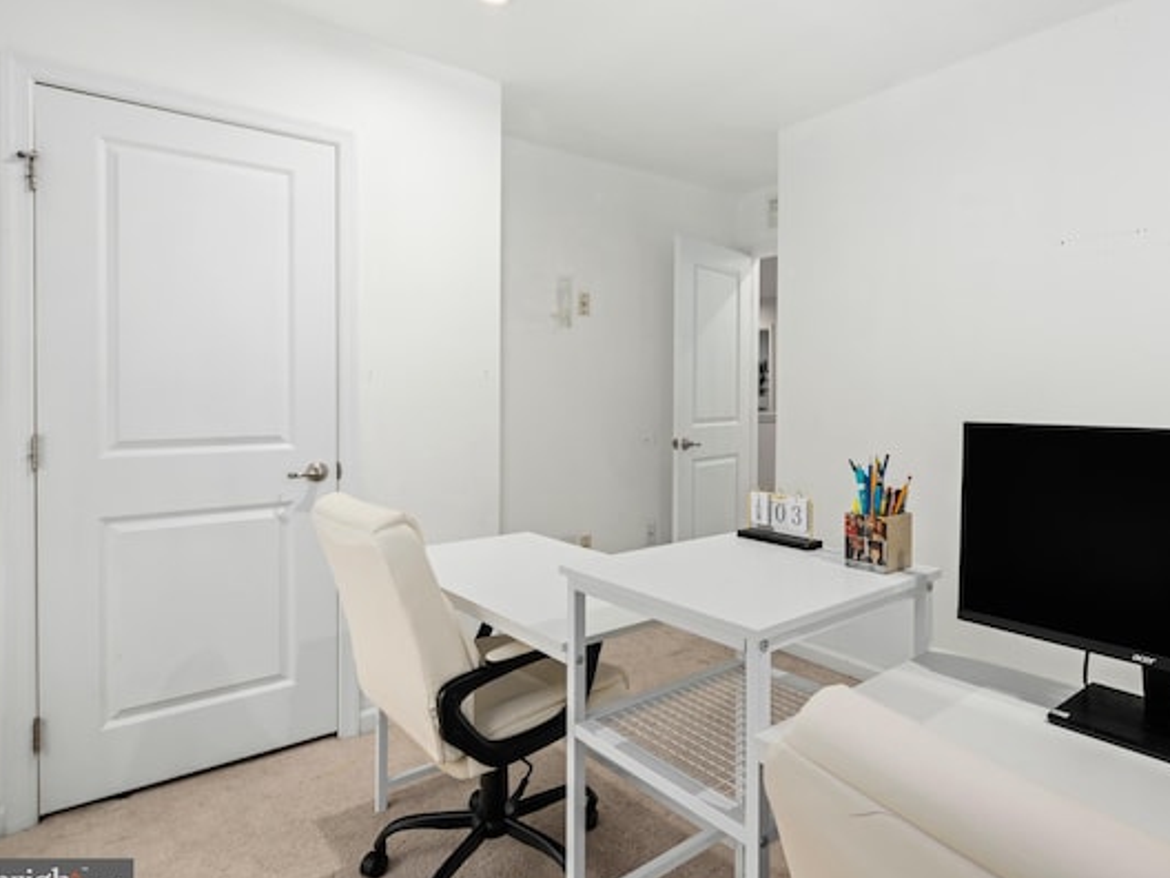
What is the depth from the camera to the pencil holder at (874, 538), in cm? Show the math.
Edge pixels: (843, 542), (913, 542)
Physical size parallel to the image plane ~ 14.3 cm
Size in the image = 913 - 843 = 70 px
Focal length ~ 720 px
Distance from the camera = focal length * physical size / size in the image = 720 * 14.3 / 70 = 147.1 cm
